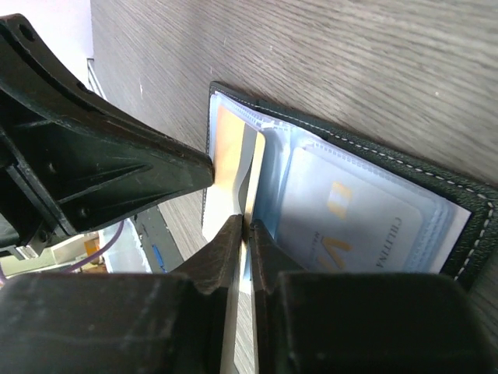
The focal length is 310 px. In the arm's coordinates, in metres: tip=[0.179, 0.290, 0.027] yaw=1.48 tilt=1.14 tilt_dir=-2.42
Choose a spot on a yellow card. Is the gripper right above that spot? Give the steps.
Yellow card: pixel (232, 152)
Where the gripper would land: (244, 223)
Error right in the image ≈ -0.017 m
Error up in the image ≈ 0.034 m
Image right, in the arm's axes = (cos(yaw), sin(yaw)) = (cos(1.48), sin(1.48)) = (0.091, 0.996)
Image up, in the arm's axes = (-sin(yaw), cos(yaw)) = (-0.996, 0.091)
Move = error right * image right + error up * image up = -0.017 * (0.091, 0.996) + 0.034 * (-0.996, 0.091) = (-0.035, -0.014) m
Target = tip + move = (0.179, 0.290) + (-0.035, -0.014) = (0.144, 0.276) m
Length of the move = sqrt((-0.035)^2 + (-0.014)^2) = 0.038 m
Lined up (within 0.02 m)? 0.038 >= 0.02, so no
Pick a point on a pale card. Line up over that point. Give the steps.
Pale card: pixel (350, 226)
Where the gripper would land: (244, 223)
Error right in the image ≈ 0.056 m
Error up in the image ≈ 0.013 m
Image right, in the arm's axes = (cos(yaw), sin(yaw)) = (cos(1.48), sin(1.48)) = (0.091, 0.996)
Image up, in the arm's axes = (-sin(yaw), cos(yaw)) = (-0.996, 0.091)
Move = error right * image right + error up * image up = 0.056 * (0.091, 0.996) + 0.013 * (-0.996, 0.091) = (-0.008, 0.057) m
Target = tip + move = (0.179, 0.290) + (-0.008, 0.057) = (0.171, 0.347) m
Length of the move = sqrt((-0.008)^2 + 0.057^2) = 0.058 m
Lined up already (within 0.02 m)? 0.058 >= 0.02, so no
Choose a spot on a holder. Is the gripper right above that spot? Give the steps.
Holder: pixel (476, 226)
Where the gripper would land: (244, 223)
Error right in the image ≈ 0.092 m
Error up in the image ≈ 0.023 m
Image right, in the arm's axes = (cos(yaw), sin(yaw)) = (cos(1.48), sin(1.48)) = (0.091, 0.996)
Image up, in the arm's axes = (-sin(yaw), cos(yaw)) = (-0.996, 0.091)
Move = error right * image right + error up * image up = 0.092 * (0.091, 0.996) + 0.023 * (-0.996, 0.091) = (-0.015, 0.094) m
Target = tip + move = (0.179, 0.290) + (-0.015, 0.094) = (0.164, 0.384) m
Length of the move = sqrt((-0.015)^2 + 0.094^2) = 0.095 m
Lined up (within 0.02 m)? 0.095 >= 0.02, so no
